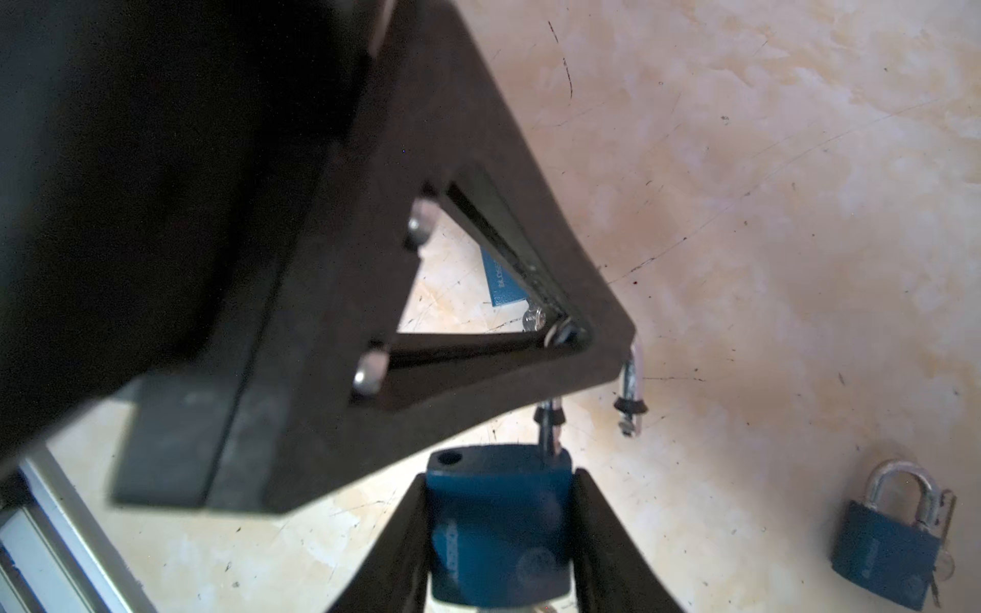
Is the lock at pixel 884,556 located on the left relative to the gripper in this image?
no
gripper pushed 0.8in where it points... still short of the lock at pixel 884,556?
yes
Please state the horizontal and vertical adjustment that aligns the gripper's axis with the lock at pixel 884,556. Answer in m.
right 0.188m / down 0.090m
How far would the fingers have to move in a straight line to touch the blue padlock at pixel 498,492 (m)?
0.014m
